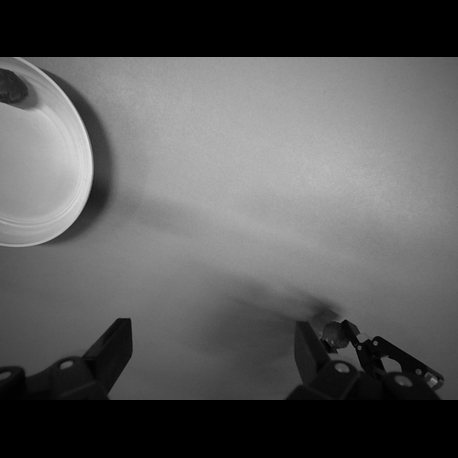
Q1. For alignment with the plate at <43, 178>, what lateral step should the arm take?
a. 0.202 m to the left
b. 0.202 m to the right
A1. a

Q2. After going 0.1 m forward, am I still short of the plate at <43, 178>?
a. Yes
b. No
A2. a

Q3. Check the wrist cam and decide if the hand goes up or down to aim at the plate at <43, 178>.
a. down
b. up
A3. b

